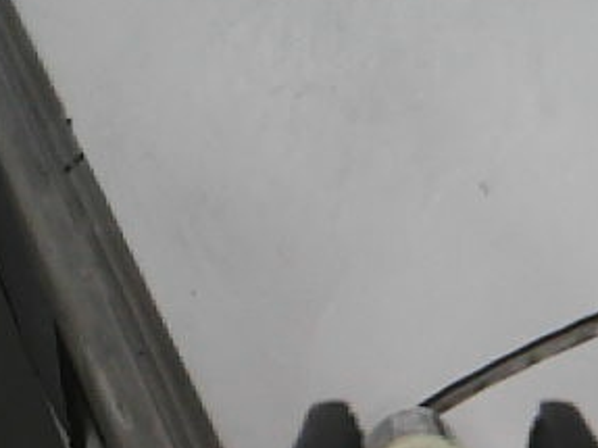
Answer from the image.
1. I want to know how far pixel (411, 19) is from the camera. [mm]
232
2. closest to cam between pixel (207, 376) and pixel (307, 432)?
pixel (307, 432)
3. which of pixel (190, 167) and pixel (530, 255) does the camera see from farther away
pixel (190, 167)
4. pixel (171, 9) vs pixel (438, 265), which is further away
pixel (171, 9)
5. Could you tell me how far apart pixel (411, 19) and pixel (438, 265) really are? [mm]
62
